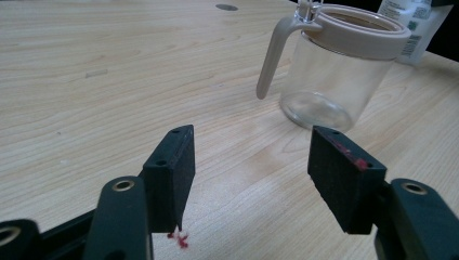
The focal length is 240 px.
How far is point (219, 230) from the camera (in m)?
0.137
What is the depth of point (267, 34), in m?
0.416
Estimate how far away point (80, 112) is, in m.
0.197
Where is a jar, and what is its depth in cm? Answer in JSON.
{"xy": [338, 69], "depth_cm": 18.2}
